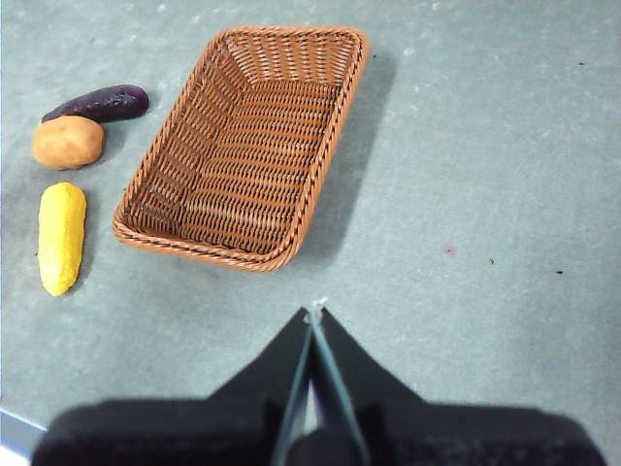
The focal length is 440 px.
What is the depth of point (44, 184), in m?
0.55
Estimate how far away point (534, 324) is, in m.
0.35
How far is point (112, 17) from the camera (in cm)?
69.0
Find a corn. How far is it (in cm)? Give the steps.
Pixel: (61, 239)
Edge pixels: (56, 295), (64, 182)
Apparent size = √((64 - 56)² + (295 - 182)²) = 113 px
True size ≈ 12.6 cm
Depth = focal length · true size / apparent size = 440 · 12.6 / 113 = 49.1 cm
